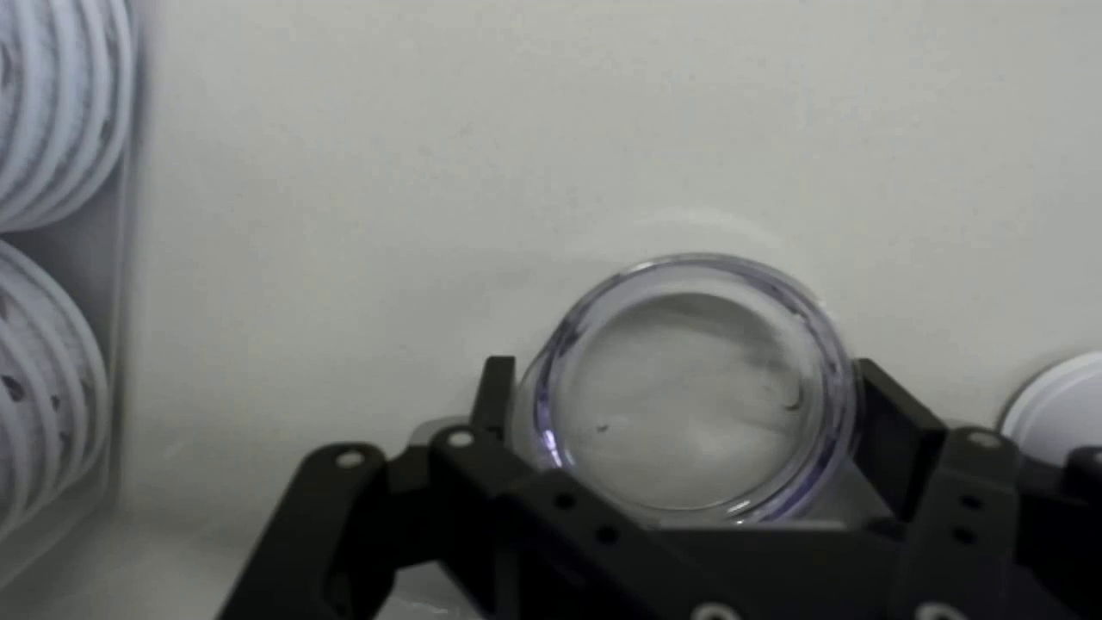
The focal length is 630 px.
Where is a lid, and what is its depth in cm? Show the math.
Location: (686, 399)
Edges: (564, 318), (839, 463)
Span in pixels = sqrt((839 - 564)^2 + (463 - 318)^2) = 311 px
Real span: about 8.1 cm
Distance = focal length * real span / span in pixels = 630 * 8.1 / 311 = 16.4 cm
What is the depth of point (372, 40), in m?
0.158
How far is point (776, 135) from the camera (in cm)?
15.8
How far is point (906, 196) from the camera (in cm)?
16.0
